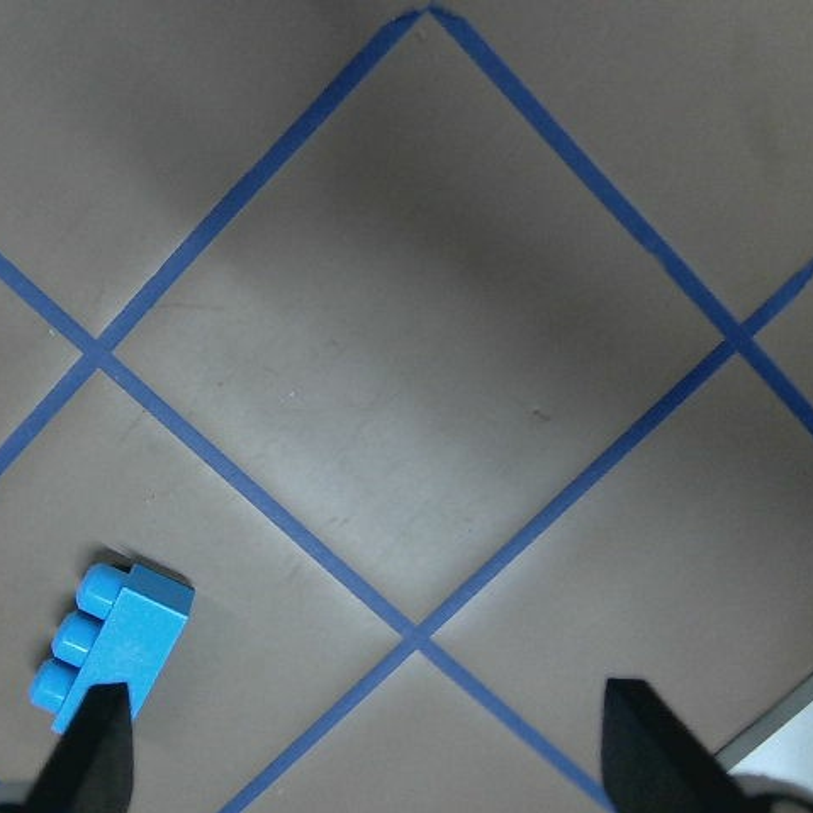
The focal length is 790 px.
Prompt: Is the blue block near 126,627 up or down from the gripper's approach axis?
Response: down

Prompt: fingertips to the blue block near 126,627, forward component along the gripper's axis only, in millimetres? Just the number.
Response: 235

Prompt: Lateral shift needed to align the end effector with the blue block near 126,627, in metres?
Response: left 0.108

